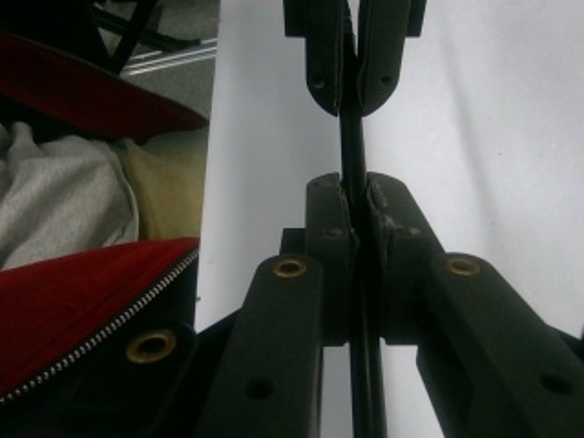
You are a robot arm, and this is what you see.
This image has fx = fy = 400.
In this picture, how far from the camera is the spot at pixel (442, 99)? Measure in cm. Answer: 20.6 cm
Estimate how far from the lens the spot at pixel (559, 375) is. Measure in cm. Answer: 4.5 cm
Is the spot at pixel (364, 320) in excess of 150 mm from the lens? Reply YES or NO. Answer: NO
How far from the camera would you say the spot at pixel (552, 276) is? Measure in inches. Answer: 6.1 in
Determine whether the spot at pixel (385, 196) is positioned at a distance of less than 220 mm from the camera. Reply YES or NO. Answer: YES
